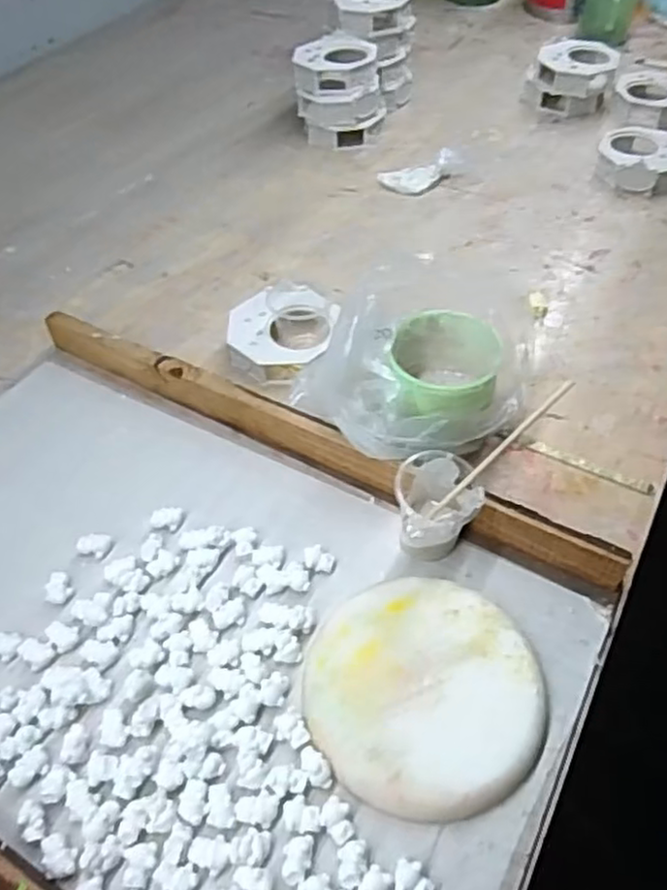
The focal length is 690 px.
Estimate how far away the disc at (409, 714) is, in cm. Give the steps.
Edges: (300, 699), (546, 699)
True size ~ 17.2 cm
Apparent size = 546 - 300 = 246 px
Depth = focal length * true size / apparent size = 690 * 17.2 / 246 = 48.2 cm
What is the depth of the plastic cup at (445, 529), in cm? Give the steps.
Edges: (437, 450), (437, 560)
True size ~ 8.8 cm
Apparent size = 560 - 450 = 110 px
Depth = focal length * true size / apparent size = 690 * 8.8 / 110 = 55.2 cm
